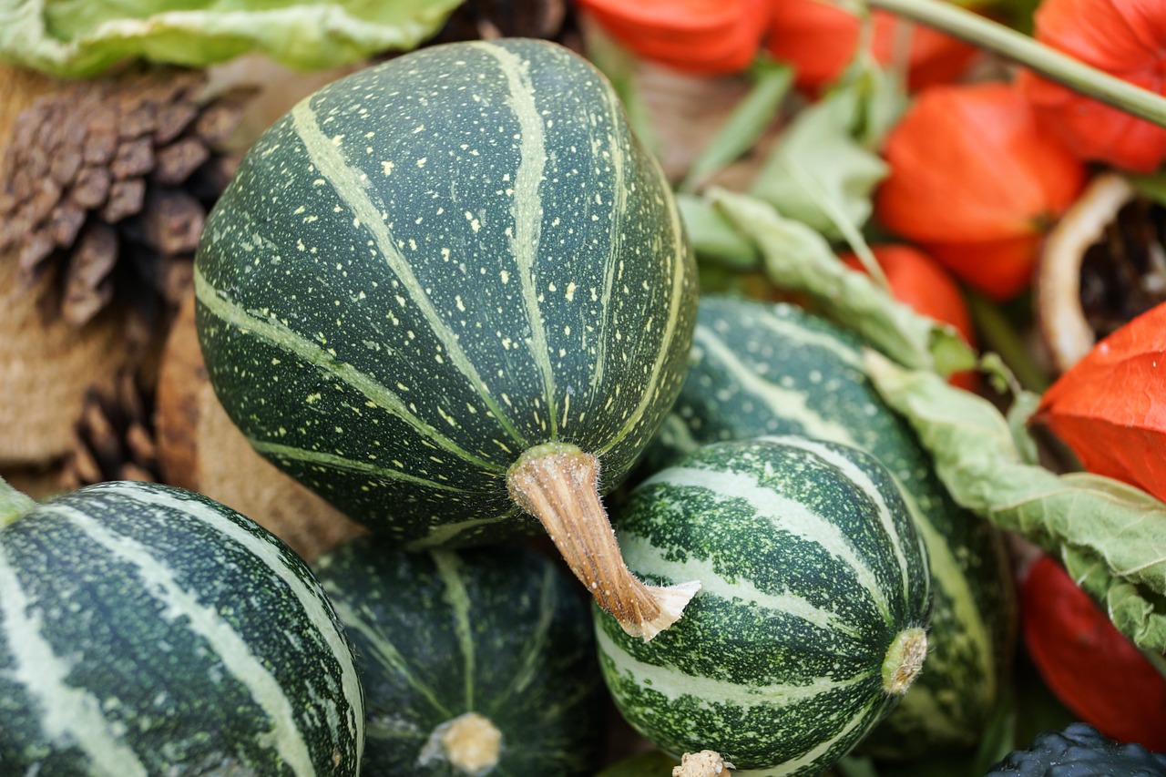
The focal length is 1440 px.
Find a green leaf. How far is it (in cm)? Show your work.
Pixel: (842, 287)
Opposite edges: (709, 194), (966, 369)
Size in pixels = √((966 − 709)² + (369 − 194)²) = 311 px
Physical size ≈ 6.1 cm
Distance = focal length × physical size / size in pixels = 1440 × 6.1 / 311 = 28.2 cm
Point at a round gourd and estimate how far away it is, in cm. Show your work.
Pixel: (452, 296)
Opposite edges: (382, 67), (615, 609)
Size in pixels = √((615 − 382)² + (609 − 67)²) = 590 px
Physical size ≈ 8.9 cm
Distance = focal length × physical size / size in pixels = 1440 × 8.9 / 590 = 21.7 cm
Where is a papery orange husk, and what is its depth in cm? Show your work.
Pixel: (977, 182)
Opposite edges: (931, 88), (1024, 287)
Size in pixels = √((1024 − 931)² + (287 − 88)²) = 220 px
Physical size ≈ 4.5 cm
Distance = focal length × physical size / size in pixels = 1440 × 4.5 / 220 = 29.5 cm
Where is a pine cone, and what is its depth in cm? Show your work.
Pixel: (113, 437)
Opposite edges: (88, 485), (138, 383)
Size in pixels = √((138 − 88)² + (485 − 383)²) = 114 px
Physical size ≈ 2.2 cm
Distance = focal length × physical size / size in pixels = 1440 × 2.2 / 114 = 27.8 cm
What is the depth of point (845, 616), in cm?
21.6
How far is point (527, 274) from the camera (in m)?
0.212
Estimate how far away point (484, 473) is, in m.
0.214
